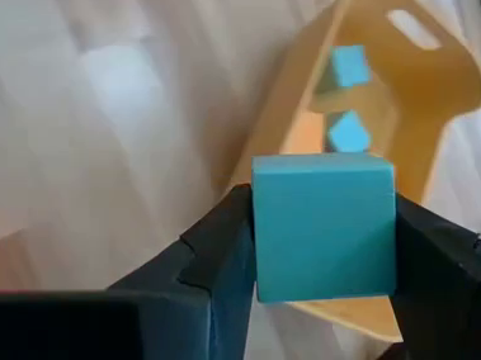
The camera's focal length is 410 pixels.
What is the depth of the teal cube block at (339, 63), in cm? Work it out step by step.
Real span ≈ 2.9 cm
Edges: (336, 47), (344, 88)
Apparent span = √((344 − 336)² + (88 − 47)²) = 42 px
Depth = focal length × real span / apparent span = 410 × 2.9 / 42 = 28.3 cm
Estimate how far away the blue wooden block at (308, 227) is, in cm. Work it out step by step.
Real span ≈ 2.9 cm
Edges: (255, 229), (394, 224)
Apparent span = √((394 − 255)² + (229 − 224)²) = 139 px
Depth = focal length × real span / apparent span = 410 × 2.9 / 139 = 8.6 cm
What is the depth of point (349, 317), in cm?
23.7
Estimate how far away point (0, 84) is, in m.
0.21
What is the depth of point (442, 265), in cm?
6.8
